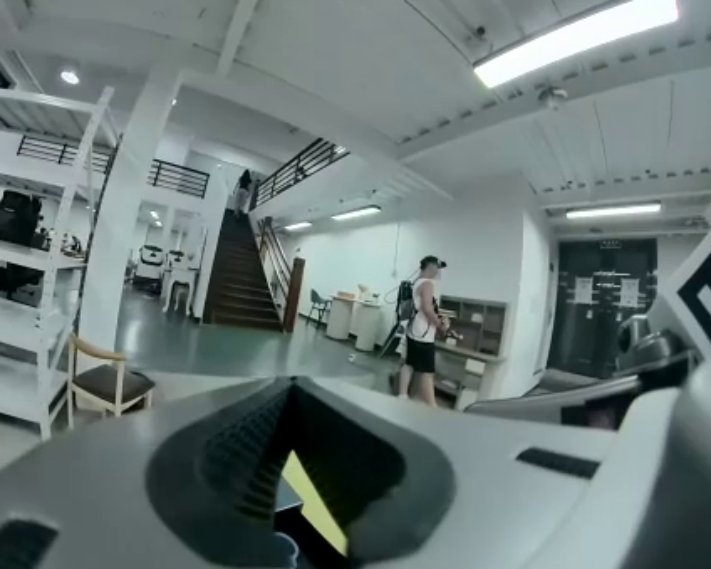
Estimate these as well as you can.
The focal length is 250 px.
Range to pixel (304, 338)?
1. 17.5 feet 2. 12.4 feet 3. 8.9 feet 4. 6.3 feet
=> 2.
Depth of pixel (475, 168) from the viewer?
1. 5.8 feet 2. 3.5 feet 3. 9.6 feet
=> 3.
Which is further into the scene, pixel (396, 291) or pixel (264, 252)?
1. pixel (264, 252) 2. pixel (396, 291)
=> 1.
